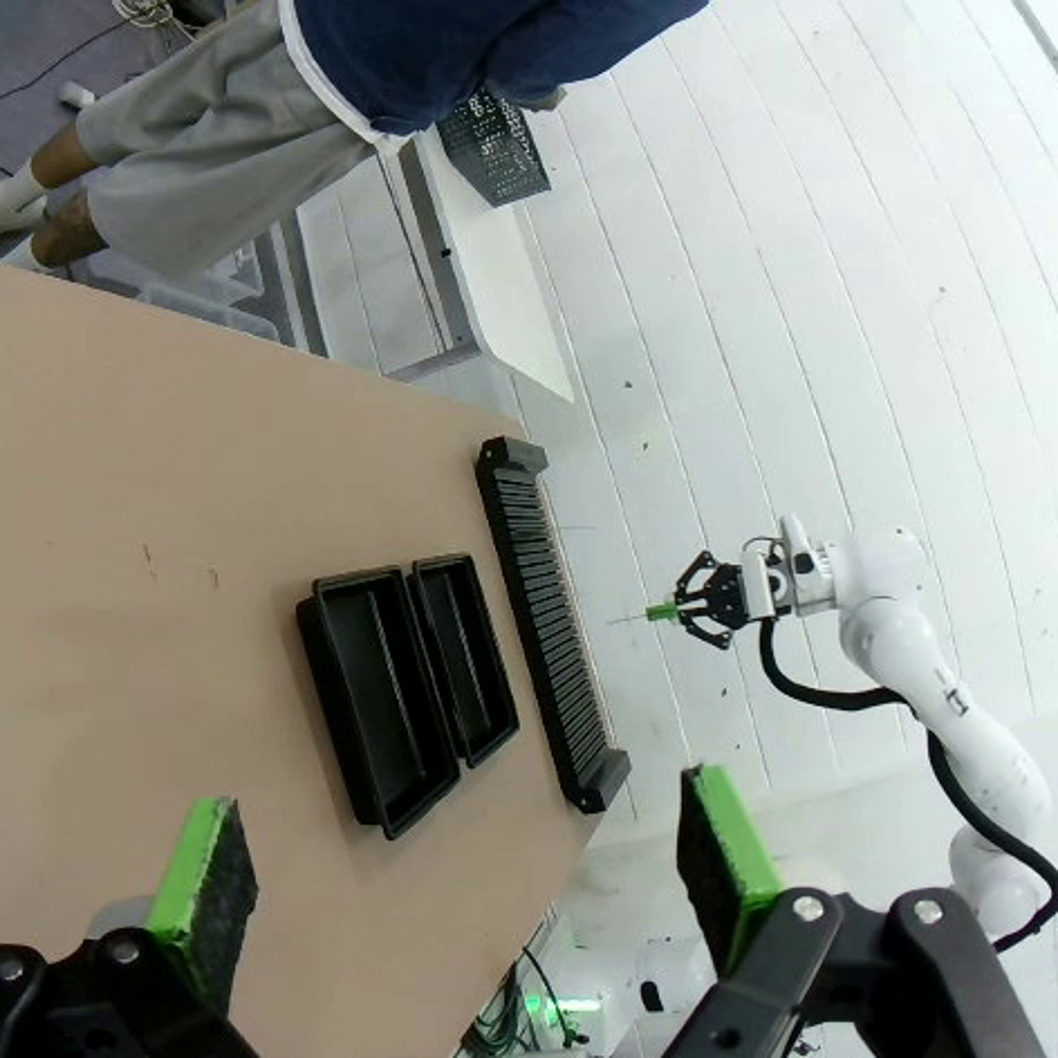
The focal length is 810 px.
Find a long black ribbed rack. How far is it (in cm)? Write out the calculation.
Pixel: (590, 767)
Edge pixels: (503, 439), (604, 808)
Apparent span = √((604 − 503)² + (808 − 439)²) = 383 px
Real span ≈ 47.6 cm
Depth = focal length × real span ÷ apparent span = 810 × 47.6 ÷ 383 = 100.7 cm
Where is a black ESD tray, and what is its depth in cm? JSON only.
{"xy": [357, 622], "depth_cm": 63.6}
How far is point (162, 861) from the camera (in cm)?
37.6
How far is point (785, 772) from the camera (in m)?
1.97
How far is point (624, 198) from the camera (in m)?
2.06
